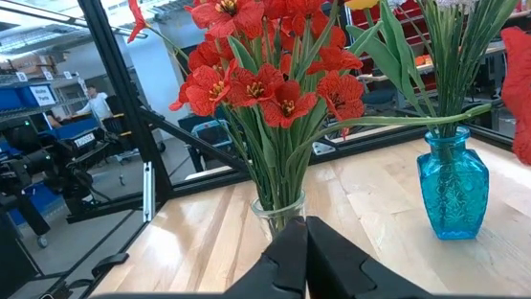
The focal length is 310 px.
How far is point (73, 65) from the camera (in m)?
4.38
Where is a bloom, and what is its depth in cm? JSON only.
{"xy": [340, 89], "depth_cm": 16.2}
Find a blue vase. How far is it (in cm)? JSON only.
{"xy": [453, 171], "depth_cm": 33.9}
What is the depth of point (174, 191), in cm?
78.7
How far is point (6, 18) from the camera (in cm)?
409.0
